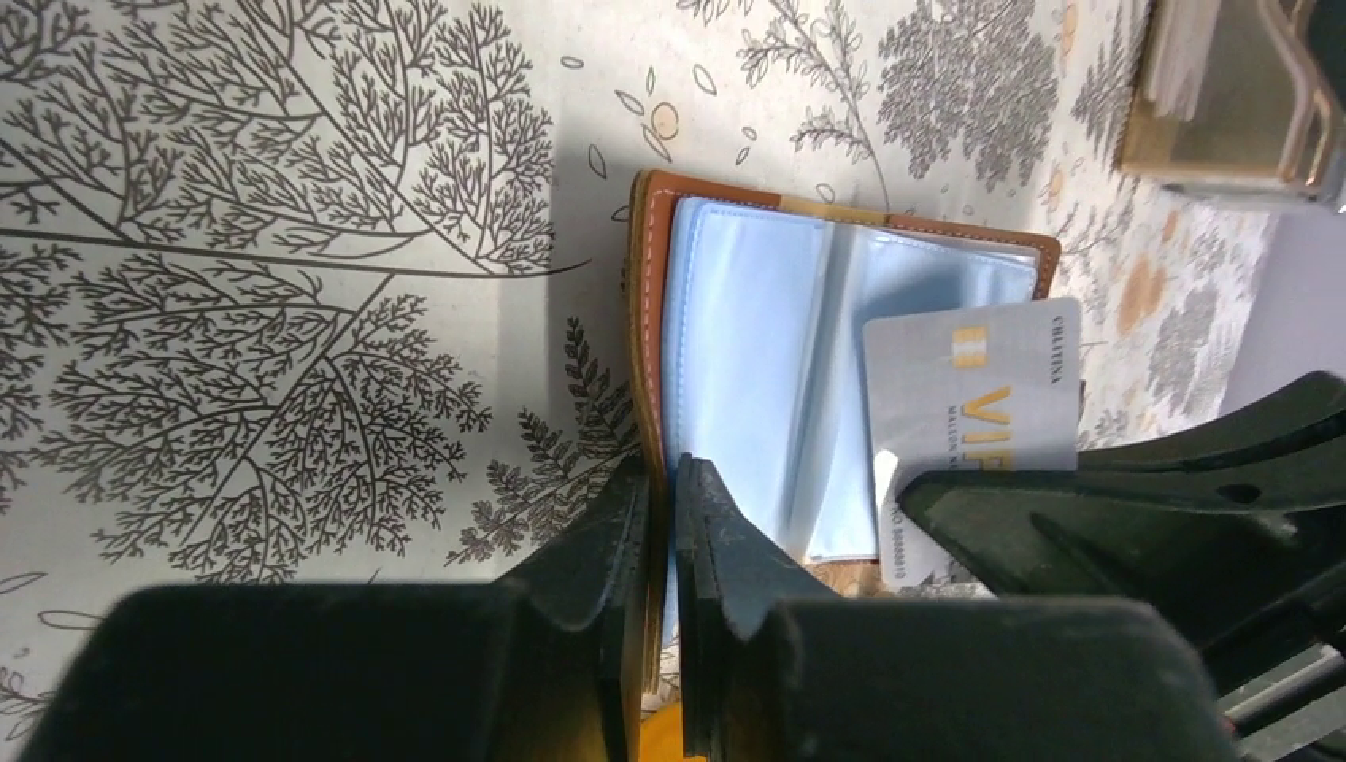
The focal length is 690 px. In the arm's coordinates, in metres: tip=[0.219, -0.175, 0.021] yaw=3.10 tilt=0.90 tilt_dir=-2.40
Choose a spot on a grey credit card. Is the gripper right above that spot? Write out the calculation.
Grey credit card: at (969, 369)
Spot straight below the gripper: (627, 455)
Gap right in the picture ≈ 0.084 m
Gap up in the picture ≈ 0.015 m
Picture right, in the arm's axes = (cos(yaw), sin(yaw)) = (cos(3.10), sin(3.10)) = (-0.999, 0.042)
Picture up, in the arm's axes = (-sin(yaw), cos(yaw)) = (-0.042, -0.999)
Move = gap right × picture right + gap up × picture up = 0.084 × (-0.999, 0.042) + 0.015 × (-0.042, -0.999) = (-0.085, -0.011) m
Target = tip + move = (0.219, -0.175) + (-0.085, -0.011) = (0.134, -0.186) m
Distance to move = √((-0.085)² + (-0.011)²) = 0.086 m
Lined up (within 0.02 m)? 0.086 ≥ 0.02, so no
